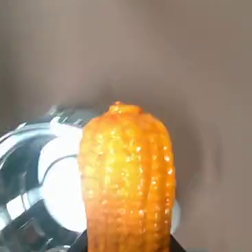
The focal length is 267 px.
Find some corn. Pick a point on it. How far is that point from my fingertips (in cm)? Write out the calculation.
Where the fingertips would meet: pixel (129, 232), depth: about 15.6 cm
Corn: pixel (126, 200), depth: about 11.9 cm
Ahead = object depth - fingertip depth = 11.9 - 15.6 = -3.7 cm
Right of the fingertips: about 0.1 cm
Down from the fingertips: about -2.7 cm
Straight-line distance = sqrt(ahead^2 + right^2 + down^2) = sqrt((-3.7)^2 + 0.1^2 + (-2.7)^2) = 4.6 cm
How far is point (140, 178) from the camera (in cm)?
11.8
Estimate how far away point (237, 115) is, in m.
0.411
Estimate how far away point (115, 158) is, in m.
0.119
